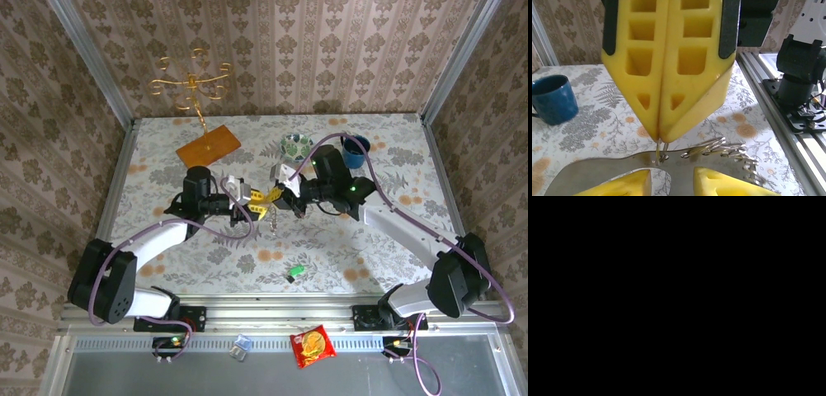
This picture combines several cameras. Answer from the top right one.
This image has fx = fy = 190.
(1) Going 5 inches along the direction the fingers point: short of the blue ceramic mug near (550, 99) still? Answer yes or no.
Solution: Yes.
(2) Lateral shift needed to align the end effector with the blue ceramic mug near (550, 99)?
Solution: My estimate is 24.5 centimetres to the left.
